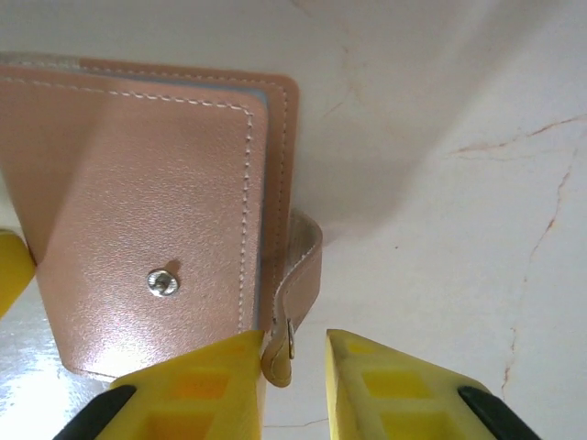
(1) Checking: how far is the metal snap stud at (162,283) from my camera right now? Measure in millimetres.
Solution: Its depth is about 111 millimetres.
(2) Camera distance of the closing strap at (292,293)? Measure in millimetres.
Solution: Around 104 millimetres.
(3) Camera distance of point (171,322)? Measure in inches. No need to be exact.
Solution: Its depth is about 5 inches.
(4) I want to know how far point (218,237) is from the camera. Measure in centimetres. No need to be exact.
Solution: The depth is 10 centimetres.
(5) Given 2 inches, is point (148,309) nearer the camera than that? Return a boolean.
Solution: false
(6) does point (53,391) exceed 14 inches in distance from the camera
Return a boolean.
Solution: false
